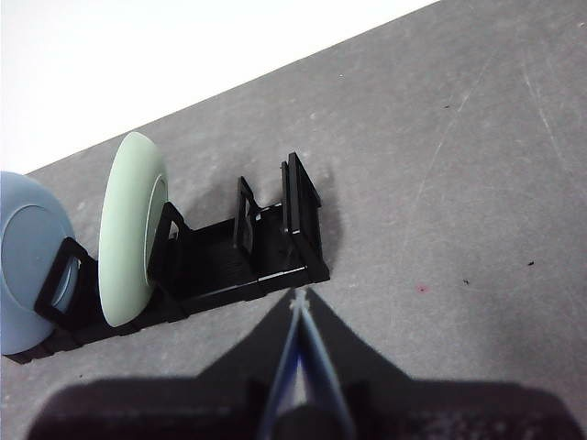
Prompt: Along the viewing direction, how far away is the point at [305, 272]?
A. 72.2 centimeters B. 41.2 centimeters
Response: B

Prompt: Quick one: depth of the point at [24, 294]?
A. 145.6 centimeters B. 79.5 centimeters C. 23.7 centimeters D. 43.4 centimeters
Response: D

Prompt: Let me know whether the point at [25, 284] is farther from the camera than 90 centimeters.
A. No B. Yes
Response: A

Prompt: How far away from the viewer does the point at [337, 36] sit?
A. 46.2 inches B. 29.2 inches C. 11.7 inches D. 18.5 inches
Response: B

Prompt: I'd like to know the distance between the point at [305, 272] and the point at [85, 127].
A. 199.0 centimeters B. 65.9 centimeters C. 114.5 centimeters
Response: B

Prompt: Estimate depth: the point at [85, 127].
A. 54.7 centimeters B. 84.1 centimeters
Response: B

